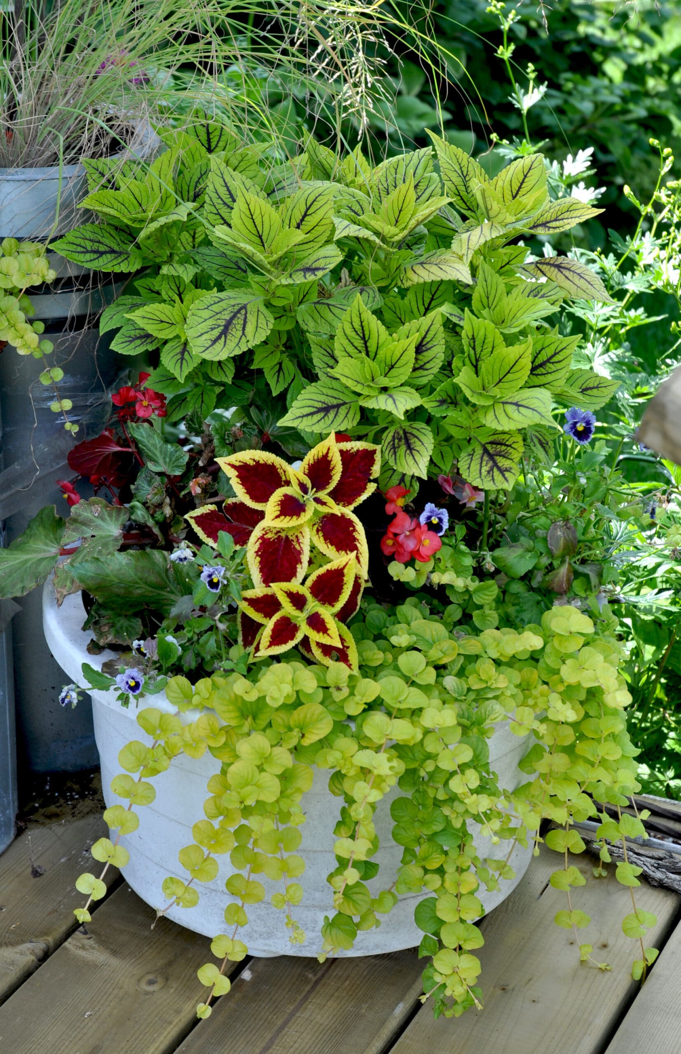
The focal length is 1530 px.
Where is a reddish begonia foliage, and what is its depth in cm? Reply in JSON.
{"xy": [102, 460], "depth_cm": 146.4}
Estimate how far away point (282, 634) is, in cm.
128.9
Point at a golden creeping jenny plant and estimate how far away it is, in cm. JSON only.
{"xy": [384, 749], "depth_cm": 128.5}
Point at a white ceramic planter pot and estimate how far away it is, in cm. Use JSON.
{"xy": [313, 846], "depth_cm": 135.5}
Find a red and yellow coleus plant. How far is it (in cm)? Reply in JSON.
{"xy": [289, 539], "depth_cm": 132.1}
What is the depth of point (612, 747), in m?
1.321
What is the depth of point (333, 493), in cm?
134.4
